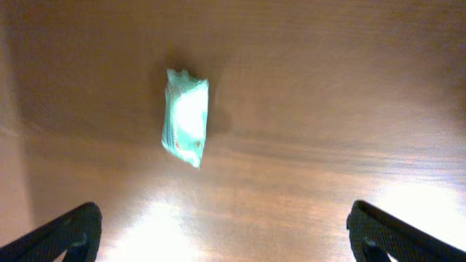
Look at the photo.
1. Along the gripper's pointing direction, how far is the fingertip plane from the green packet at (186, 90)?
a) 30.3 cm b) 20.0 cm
b
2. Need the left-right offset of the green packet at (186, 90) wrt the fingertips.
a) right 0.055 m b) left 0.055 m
b
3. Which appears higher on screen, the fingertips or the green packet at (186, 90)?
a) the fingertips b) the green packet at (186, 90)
b
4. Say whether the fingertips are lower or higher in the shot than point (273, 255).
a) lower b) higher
b
